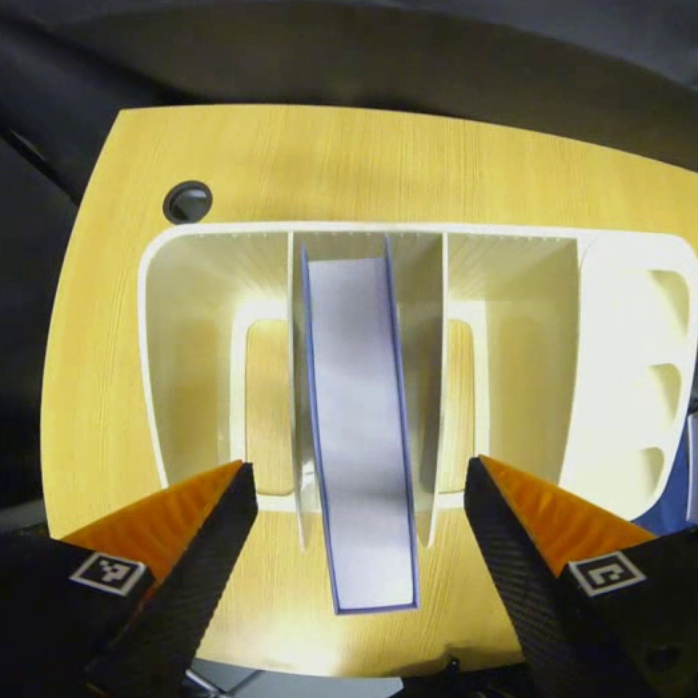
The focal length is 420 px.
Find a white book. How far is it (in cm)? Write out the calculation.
Position in the image: (348, 315)
Edges: (313, 435), (405, 427)
Span in pixels = √((405 - 313)² + (435 - 427)²) = 92 px
Physical span ≈ 3.3 cm
Depth = focal length × physical span / span in pixels = 420 × 3.3 / 92 = 15.1 cm
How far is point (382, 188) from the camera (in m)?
0.418
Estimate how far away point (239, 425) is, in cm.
35.1
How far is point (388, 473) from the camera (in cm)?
14.0
